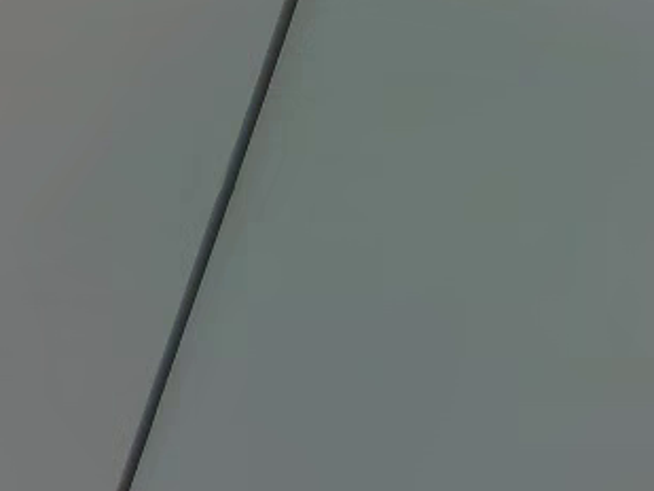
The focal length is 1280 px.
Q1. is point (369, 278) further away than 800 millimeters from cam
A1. no

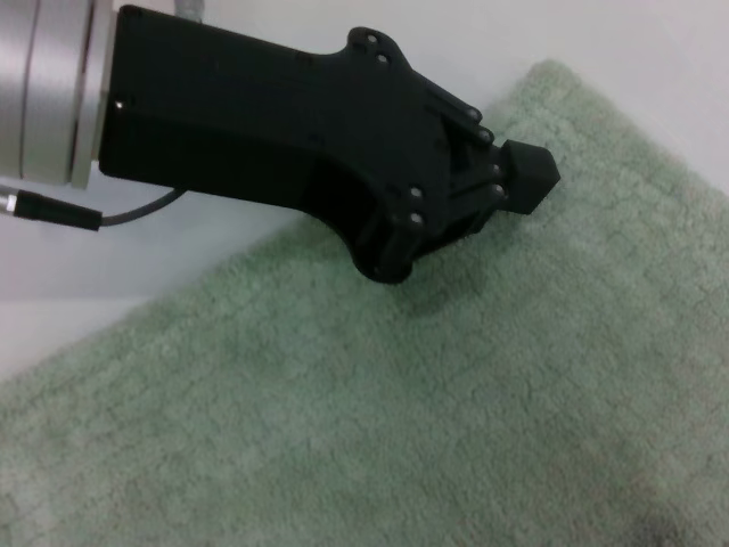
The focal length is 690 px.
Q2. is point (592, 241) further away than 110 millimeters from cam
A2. yes

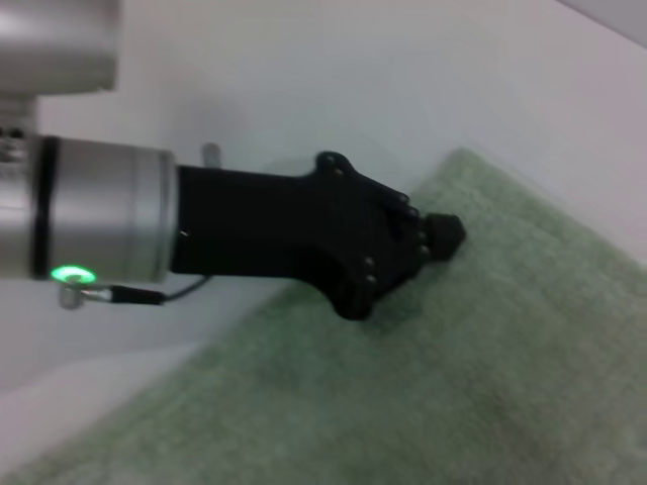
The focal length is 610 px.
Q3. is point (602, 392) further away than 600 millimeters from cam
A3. no

